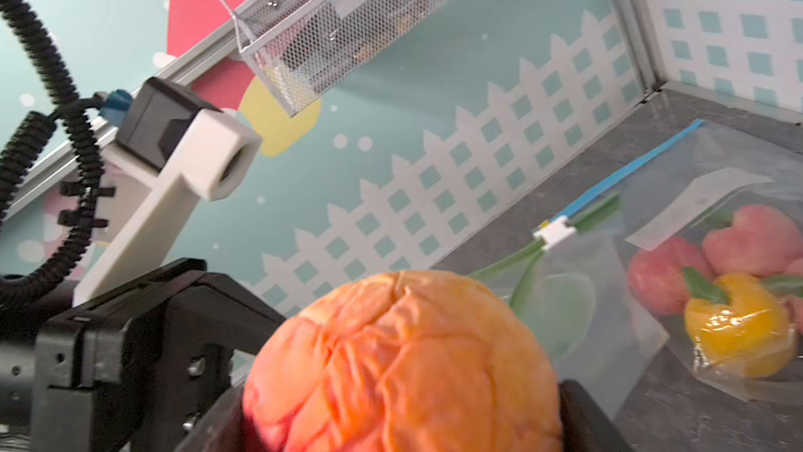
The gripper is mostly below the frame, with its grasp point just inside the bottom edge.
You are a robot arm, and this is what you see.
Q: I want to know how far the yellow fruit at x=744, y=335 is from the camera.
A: approximately 33.9 cm
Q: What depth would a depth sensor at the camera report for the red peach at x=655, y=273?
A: approximately 41.8 cm
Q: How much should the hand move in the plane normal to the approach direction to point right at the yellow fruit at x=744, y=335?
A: 25.7 cm to the right, then 16.8 cm down
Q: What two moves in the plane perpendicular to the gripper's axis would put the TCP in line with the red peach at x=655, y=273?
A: 23.3 cm to the right, then 17.9 cm down
